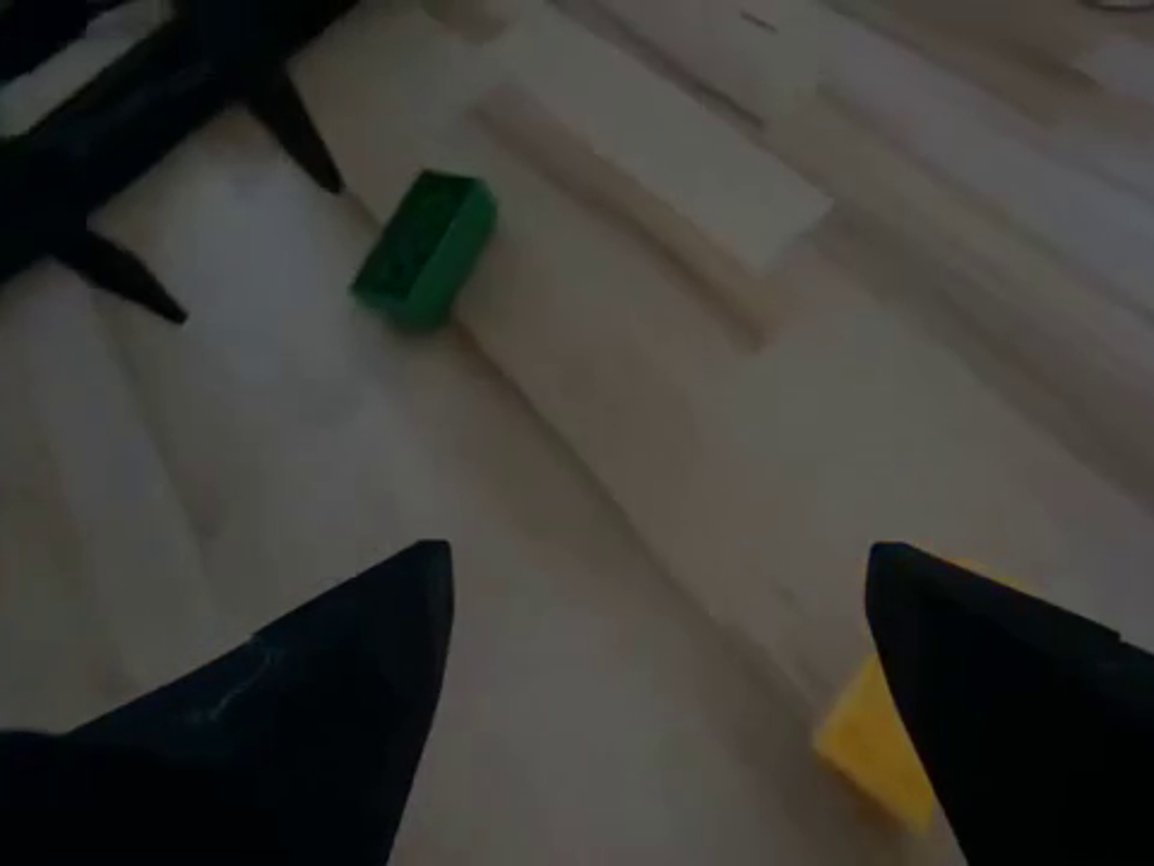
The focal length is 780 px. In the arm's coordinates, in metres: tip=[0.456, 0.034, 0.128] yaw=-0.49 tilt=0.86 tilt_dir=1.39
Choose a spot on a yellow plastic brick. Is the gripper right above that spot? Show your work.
Yellow plastic brick: at (873, 720)
Going straight down, the gripper lands at: (788, 693)
Error right in the image ≈ 0.022 m
Error up in the image ≈ -0.010 m
Image right, in the arm's axes = (cos(yaw), sin(yaw)) = (cos(-0.49), sin(-0.49)) = (0.882, -0.471)
Image up, in the arm's axes = (-sin(yaw), cos(yaw)) = (0.471, 0.882)
Move = error right × image right + error up × image up = 0.022 × (0.882, -0.471) + (-0.010) × (0.471, 0.882) = (0.015, -0.019) m
Goal = tip + move = (0.456, 0.034) + (0.015, -0.019) = (0.471, 0.015) m
Length of the move = √(0.015² + (-0.019)²) = 0.024 m
Lined up (within 0.02 m)? 0.024 ≥ 0.02, so no
